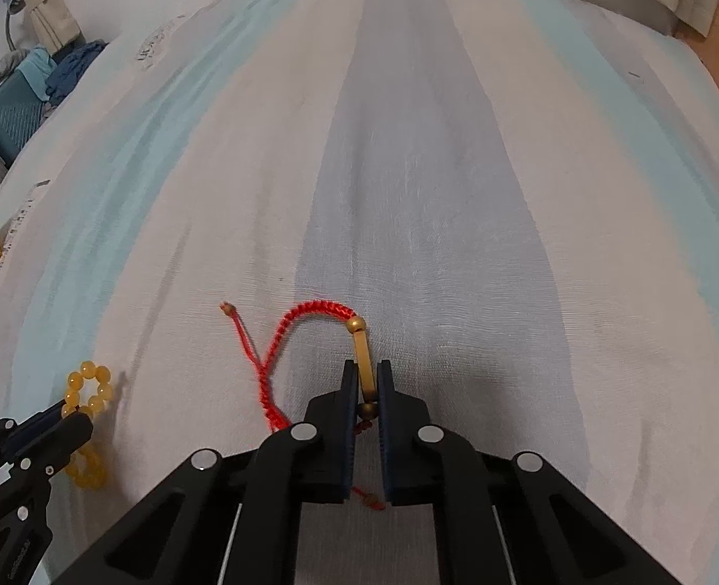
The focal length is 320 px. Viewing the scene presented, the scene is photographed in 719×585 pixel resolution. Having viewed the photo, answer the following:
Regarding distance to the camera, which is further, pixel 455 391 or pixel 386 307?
pixel 386 307

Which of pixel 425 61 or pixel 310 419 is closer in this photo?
pixel 310 419

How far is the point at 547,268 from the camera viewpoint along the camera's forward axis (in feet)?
0.523

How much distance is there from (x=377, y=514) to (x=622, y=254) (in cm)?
21.2

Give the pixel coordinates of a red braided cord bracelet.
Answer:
(303, 309)

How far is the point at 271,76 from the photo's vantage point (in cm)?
29.4

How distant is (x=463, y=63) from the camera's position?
27.8 centimetres

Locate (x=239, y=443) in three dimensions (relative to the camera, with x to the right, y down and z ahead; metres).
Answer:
(-0.057, 0.070, 0.130)

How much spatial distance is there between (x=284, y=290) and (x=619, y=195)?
0.258m

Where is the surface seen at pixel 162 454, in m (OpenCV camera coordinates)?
(-0.104, 0.084, 0.128)

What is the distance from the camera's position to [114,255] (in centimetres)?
19.5

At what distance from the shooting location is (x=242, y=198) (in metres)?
0.203

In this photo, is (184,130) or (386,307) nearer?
(386,307)

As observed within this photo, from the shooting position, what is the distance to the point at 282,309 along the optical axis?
0.161 meters

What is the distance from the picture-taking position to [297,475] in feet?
0.225

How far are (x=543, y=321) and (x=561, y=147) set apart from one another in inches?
6.63

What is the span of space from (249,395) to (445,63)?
1.193ft

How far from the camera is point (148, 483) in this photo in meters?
0.120
